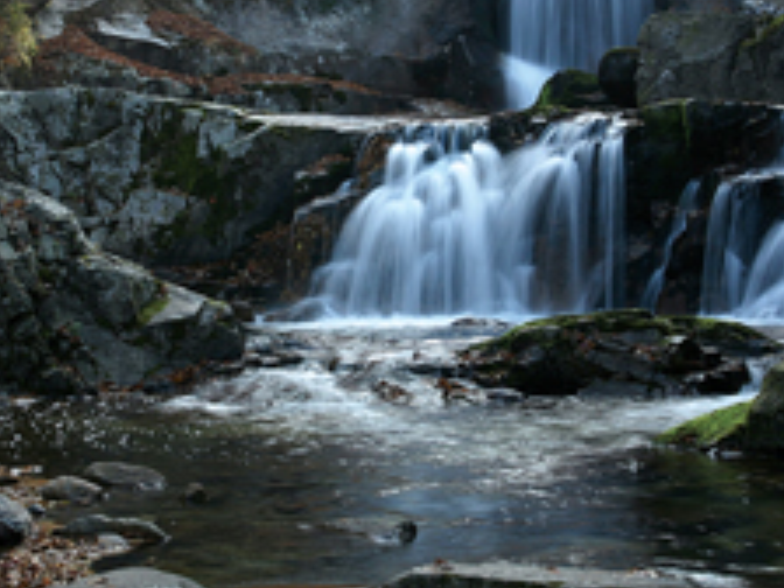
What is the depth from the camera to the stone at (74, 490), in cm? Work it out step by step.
Edge pixels: (39, 488), (101, 498)
Real size parallel to the image plane ~ 35.9 cm
Apparent size = sqrt((101 - 39)**2 + (498 - 488)**2) = 63 px
Focal length ~ 1180 px
Depth = focal length * real size / apparent size = 1180 * 35.9 / 63 = 672.4 cm
